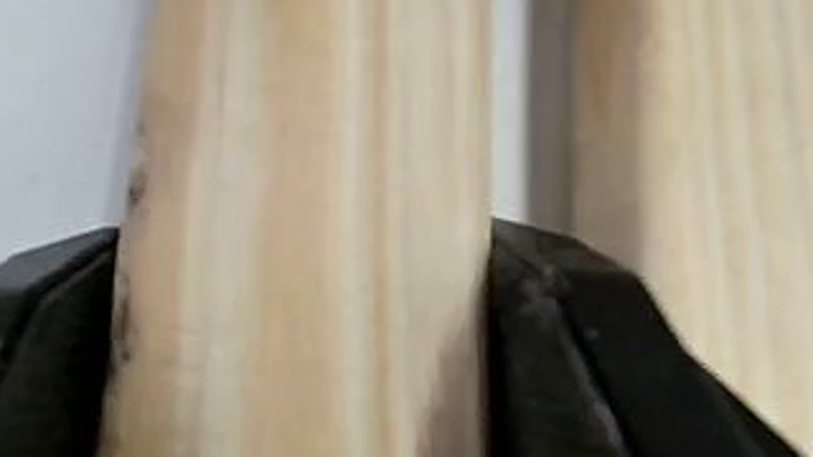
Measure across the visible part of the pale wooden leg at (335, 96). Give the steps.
Physical size ~ 4.1 cm
Edges: (141, 96), (489, 97)
Apparent size = sqrt((489 - 141)**2 + (97 - 96)**2) = 348 px
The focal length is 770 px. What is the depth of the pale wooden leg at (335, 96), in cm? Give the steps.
Distance from the camera = focal length * physical size / apparent size = 770 * 4.1 / 348 = 9.1 cm
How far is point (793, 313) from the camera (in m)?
0.095
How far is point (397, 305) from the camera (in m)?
0.082
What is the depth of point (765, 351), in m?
0.094
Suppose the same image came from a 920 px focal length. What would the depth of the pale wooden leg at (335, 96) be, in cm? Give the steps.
Distance from the camera = focal length * physical size / apparent size = 920 * 4.1 / 348 = 10.8 cm
